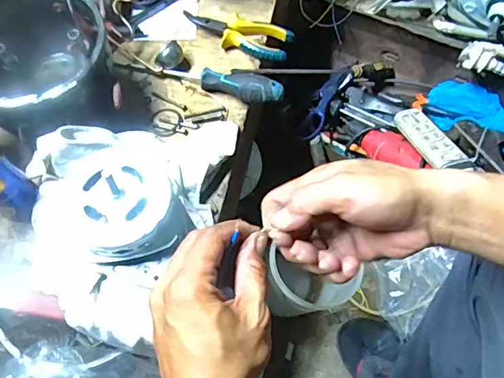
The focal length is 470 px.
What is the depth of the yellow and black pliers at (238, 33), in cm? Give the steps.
Edges: (183, 14), (294, 35)
Real span across the line of sight: about 16.0 cm
Apparent span = sqrt((294 - 183)^2 + (35 - 14)^2) = 113 px
Depth = focal length * real span / apparent span = 470 * 16.0 / 113 = 66.5 cm
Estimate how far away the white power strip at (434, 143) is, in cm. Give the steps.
Edges: (406, 109), (468, 170)
Real span across the line of sight: about 13.3 cm
Apparent span = sqrt((468 - 406)^2 + (170 - 109)^2) = 87 px
Depth = focal length * real span / apparent span = 470 * 13.3 / 87 = 71.9 cm
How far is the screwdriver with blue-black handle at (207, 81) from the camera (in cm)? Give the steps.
Edges: (118, 67), (283, 86)
Real span across the line of sight: about 22.1 cm
Apparent span = sqrt((283 - 118)^2 + (86 - 67)^2) = 166 px
Depth = focal length * real span / apparent span = 470 * 22.1 / 166 = 62.6 cm
